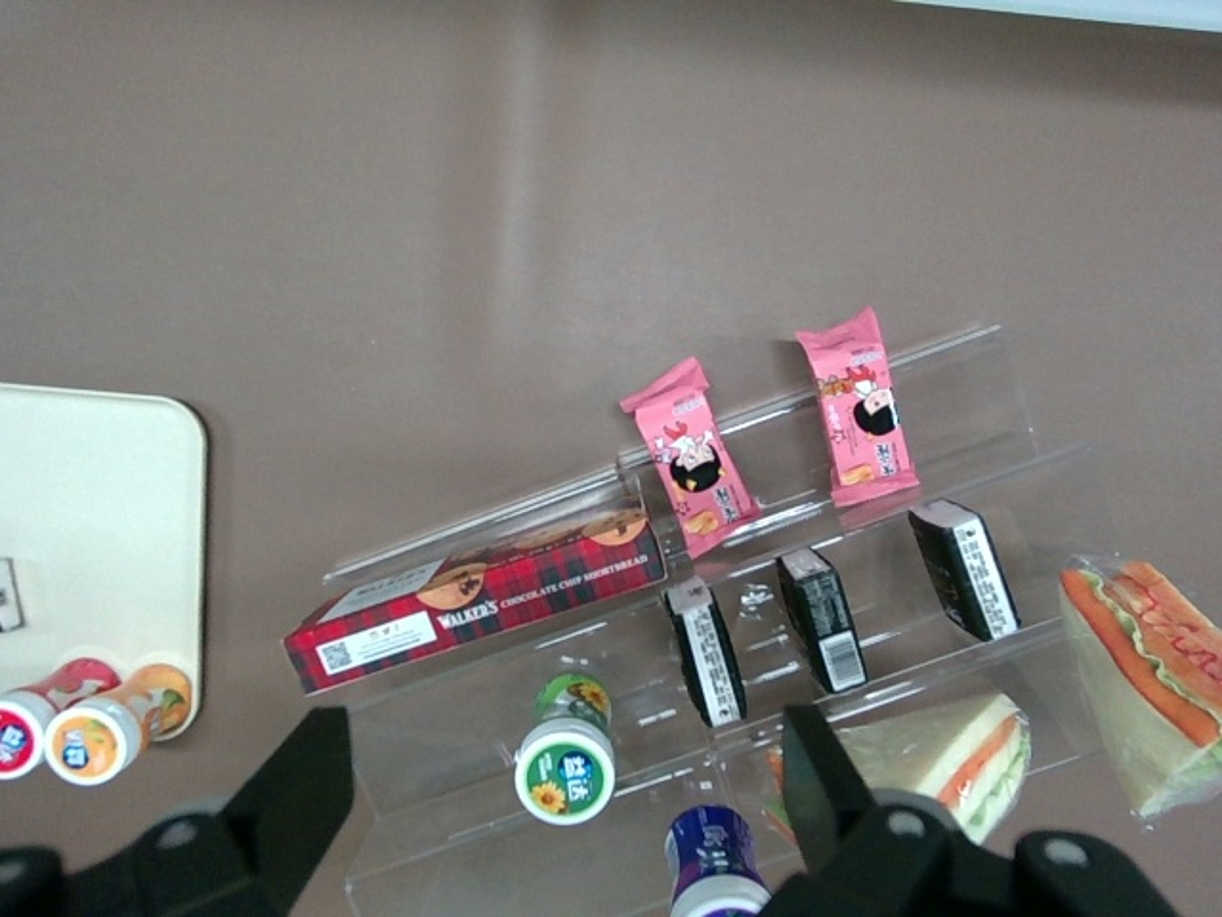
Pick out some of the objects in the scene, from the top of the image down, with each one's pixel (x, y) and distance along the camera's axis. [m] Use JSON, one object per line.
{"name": "pink snack packet", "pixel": [678, 428], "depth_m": 0.485}
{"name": "pink snack packet", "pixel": [867, 447], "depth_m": 0.488}
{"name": "white tray", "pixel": [102, 495], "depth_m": 0.554}
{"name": "small black box", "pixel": [957, 551], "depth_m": 0.416}
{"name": "red plaid cookie box", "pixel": [466, 597], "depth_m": 0.450}
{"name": "small black box", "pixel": [816, 604], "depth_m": 0.423}
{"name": "wrapped sandwich", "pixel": [1150, 660], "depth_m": 0.349}
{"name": "small black box", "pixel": [709, 661], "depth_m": 0.424}
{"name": "white bottle green cap", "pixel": [90, 742], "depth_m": 0.487}
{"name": "clear plastic tiered rack", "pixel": [434, 747], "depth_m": 0.561}
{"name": "wrapped sandwich", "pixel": [972, 755], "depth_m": 0.370}
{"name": "white bottle green cap", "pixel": [566, 767], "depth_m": 0.398}
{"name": "purple bottle white cap", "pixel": [709, 849], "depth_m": 0.387}

